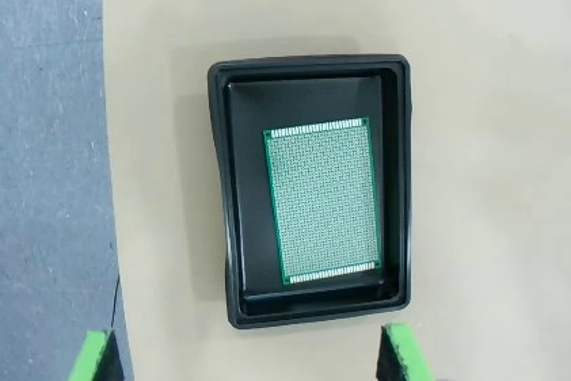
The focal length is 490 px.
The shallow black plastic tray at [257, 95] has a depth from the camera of 34.2 cm.
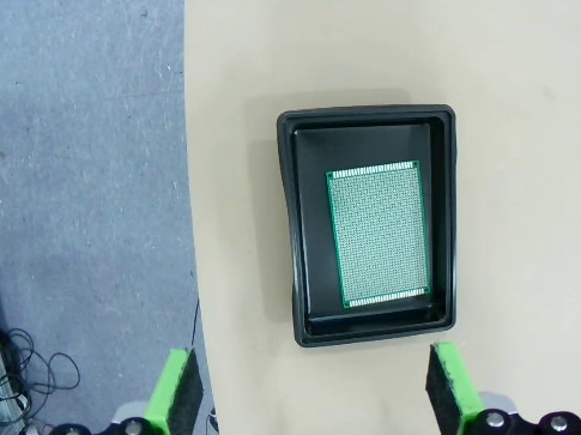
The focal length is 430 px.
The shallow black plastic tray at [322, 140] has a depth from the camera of 34.2 cm.
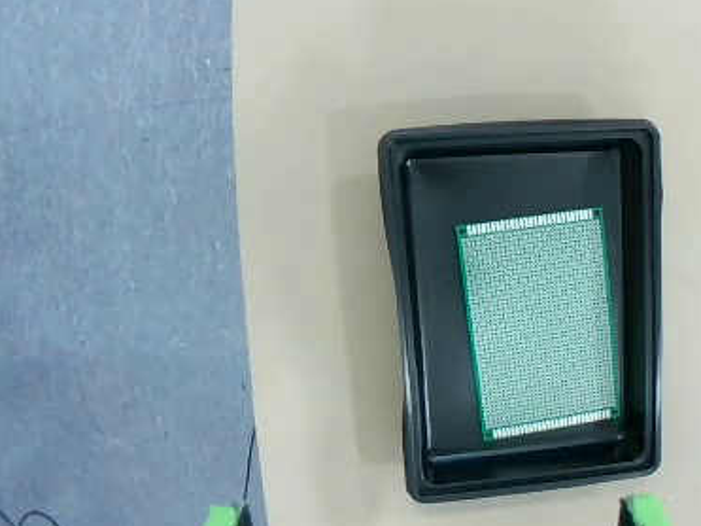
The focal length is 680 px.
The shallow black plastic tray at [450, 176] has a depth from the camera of 34.2 cm.
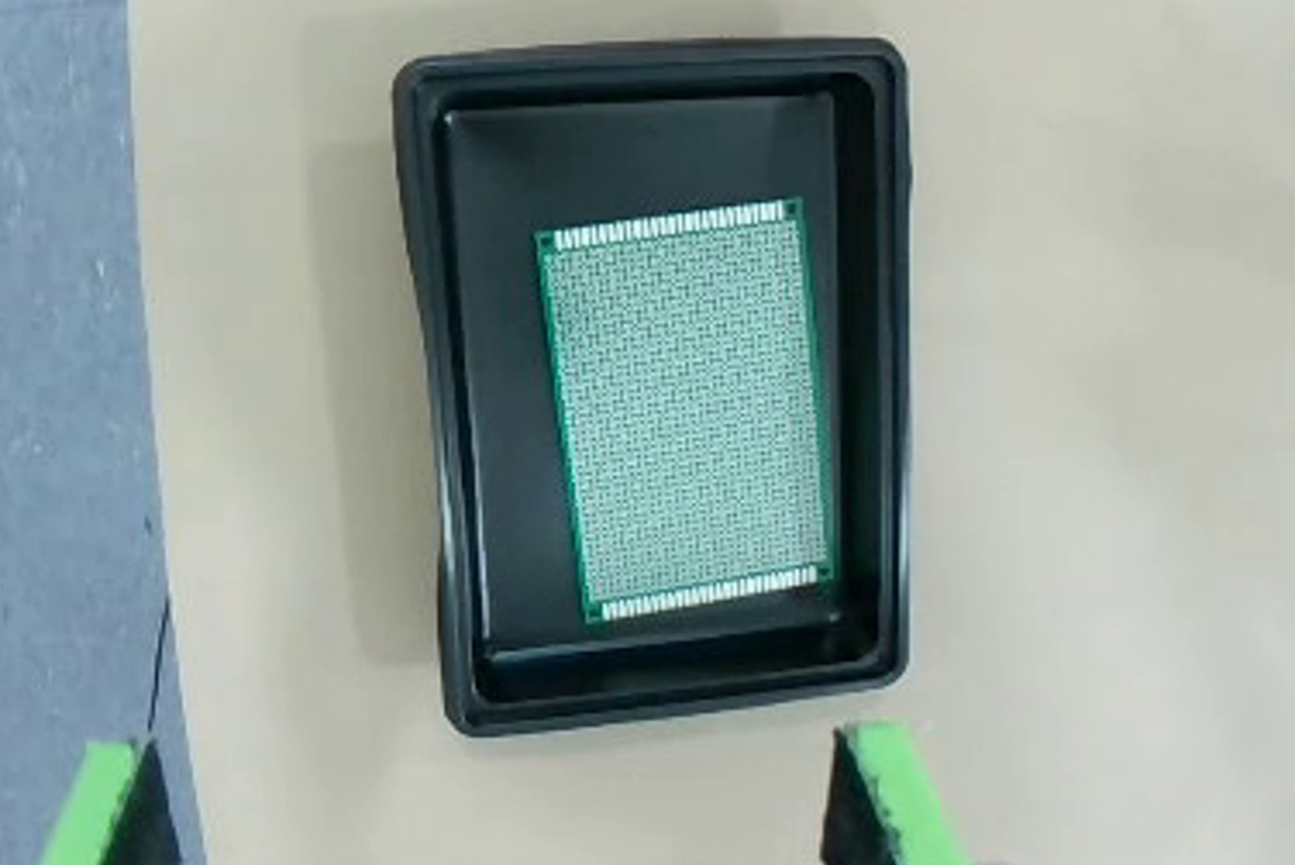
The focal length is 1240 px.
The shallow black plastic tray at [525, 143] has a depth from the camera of 34.2 cm.
